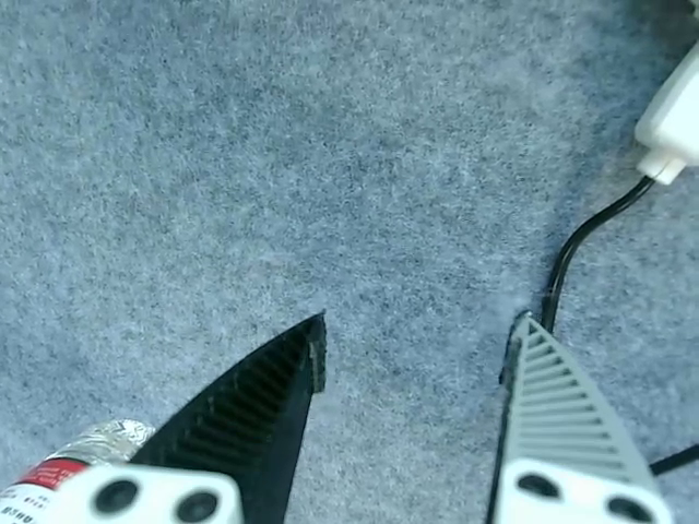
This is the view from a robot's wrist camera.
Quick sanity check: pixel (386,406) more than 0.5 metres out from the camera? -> nope
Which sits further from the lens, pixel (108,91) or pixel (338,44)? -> pixel (108,91)
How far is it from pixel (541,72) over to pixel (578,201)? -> 0.047 metres
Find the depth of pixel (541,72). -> 0.173 metres
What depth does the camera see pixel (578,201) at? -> 0.176 metres
